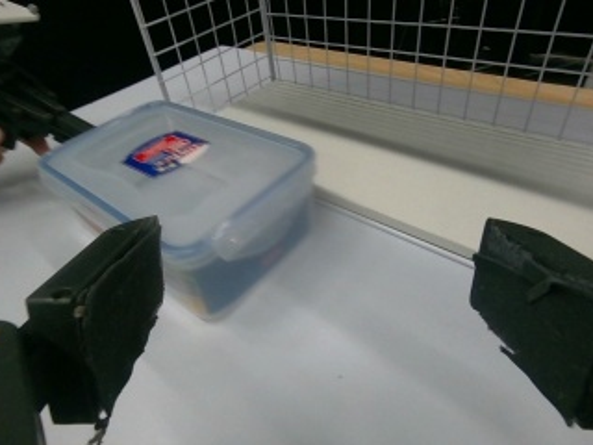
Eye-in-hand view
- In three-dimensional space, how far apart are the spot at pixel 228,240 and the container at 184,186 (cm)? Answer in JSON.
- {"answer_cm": 5.9}
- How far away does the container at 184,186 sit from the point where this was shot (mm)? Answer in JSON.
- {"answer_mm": 254}
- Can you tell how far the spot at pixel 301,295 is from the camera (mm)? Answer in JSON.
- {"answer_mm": 261}
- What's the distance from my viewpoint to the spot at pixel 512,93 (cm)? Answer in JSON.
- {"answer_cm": 41.4}
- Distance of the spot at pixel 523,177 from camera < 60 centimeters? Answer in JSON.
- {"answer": true}
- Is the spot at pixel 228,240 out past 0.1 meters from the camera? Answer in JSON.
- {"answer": true}
